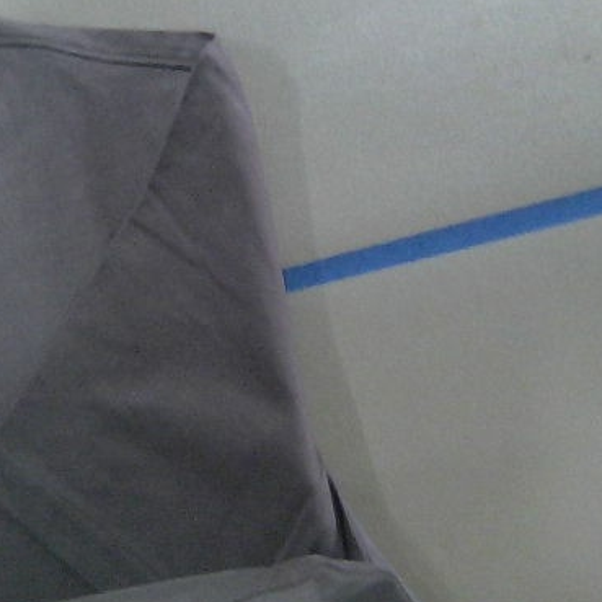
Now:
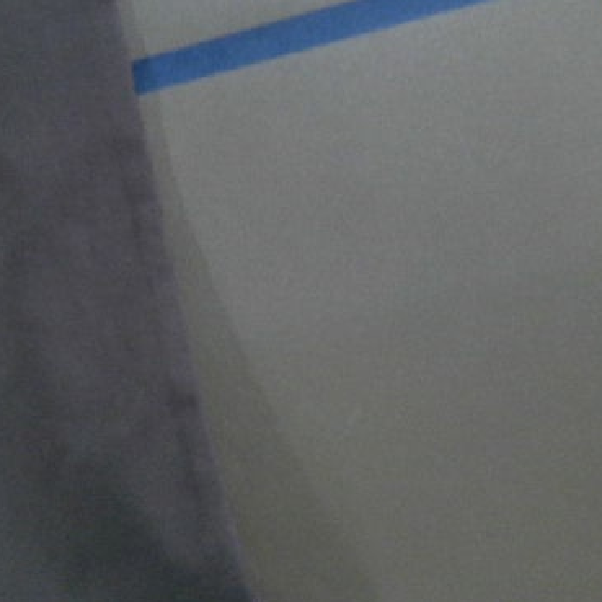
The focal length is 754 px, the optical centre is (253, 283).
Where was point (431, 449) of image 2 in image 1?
[581, 540]
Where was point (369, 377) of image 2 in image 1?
[534, 486]
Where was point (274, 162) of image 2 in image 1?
[460, 327]
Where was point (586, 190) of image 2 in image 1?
out of view
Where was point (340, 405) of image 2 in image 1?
[512, 505]
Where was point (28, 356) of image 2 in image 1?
[283, 462]
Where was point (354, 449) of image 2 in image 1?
[523, 538]
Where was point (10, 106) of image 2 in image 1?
[266, 284]
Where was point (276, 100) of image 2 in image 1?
[461, 281]
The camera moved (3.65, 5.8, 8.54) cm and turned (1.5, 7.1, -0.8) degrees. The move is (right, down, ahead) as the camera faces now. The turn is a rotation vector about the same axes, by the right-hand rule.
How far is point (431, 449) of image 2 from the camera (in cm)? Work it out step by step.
Same point in image 1: (581, 540)
Lens distortion: small
With the camera's turn undone = (581, 540) rotated by (-1.5, -7.1, 0.8) degrees = (474, 554)
Parallax in y = 554 - 449 = 105 px
Pixels from centre = 554 - 283 = 271 px
Depth = (focal length × move down - pixels from centre × move ahead) / parallax = (754 × 5.8 - 271 × 8.54) / 105 = (4373.2 - 2314.34) / 105 = 2058.86 / 105 = 19.6 cm
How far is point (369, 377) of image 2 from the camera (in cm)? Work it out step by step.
Same point in image 1: (534, 486)
Lens distortion: small
With the camera's turn undone = (534, 486) rotated by (-1.5, -7.1, 0.8) degrees = (431, 503)
Parallax in y = 503 - 377 = 126 px
Pixels from centre = 503 - 283 = 220 px
Depth = (focal length × move down - pixels from centre × move ahead) / parallax = (754 × 5.8 - 220 × 8.54) / 126 = (4373.2 - 1878.8) / 126 = 2494.4 / 126 = 19.8 cm
